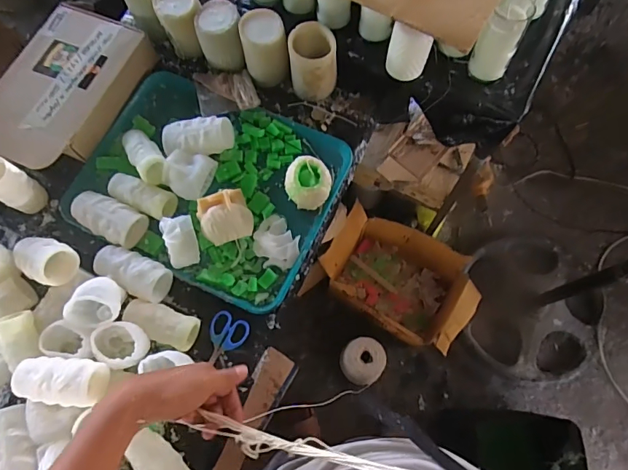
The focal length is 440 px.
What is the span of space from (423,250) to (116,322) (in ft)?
2.99

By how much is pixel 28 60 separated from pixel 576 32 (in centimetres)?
181.1

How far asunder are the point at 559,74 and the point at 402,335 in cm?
117.6

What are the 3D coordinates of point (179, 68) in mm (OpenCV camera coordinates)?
(-266, -331, 870)

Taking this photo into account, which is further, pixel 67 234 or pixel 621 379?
pixel 621 379

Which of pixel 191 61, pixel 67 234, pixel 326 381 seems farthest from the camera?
pixel 326 381

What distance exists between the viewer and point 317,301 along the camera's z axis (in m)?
1.37

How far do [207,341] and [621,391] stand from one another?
1.26 meters

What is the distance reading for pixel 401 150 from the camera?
1.12m

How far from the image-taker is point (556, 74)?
5.381ft

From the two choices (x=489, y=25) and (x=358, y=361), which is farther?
(x=358, y=361)

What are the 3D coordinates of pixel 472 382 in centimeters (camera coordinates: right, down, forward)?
(46.9, 43.7, 130.0)

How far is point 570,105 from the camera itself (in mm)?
1549

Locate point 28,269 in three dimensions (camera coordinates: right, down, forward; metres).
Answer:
(-0.445, 0.054, 0.683)

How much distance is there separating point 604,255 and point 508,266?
12.90 inches

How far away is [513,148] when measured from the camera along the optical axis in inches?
58.75

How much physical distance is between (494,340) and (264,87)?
3.353 ft

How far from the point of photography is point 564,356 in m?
1.30

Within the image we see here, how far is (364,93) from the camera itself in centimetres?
84.2

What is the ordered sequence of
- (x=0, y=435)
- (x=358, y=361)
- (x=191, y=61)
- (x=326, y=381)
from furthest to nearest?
1. (x=326, y=381)
2. (x=358, y=361)
3. (x=191, y=61)
4. (x=0, y=435)

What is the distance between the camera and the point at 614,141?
1.54 meters

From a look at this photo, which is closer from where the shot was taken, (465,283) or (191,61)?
(191,61)

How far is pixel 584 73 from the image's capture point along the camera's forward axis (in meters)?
1.60
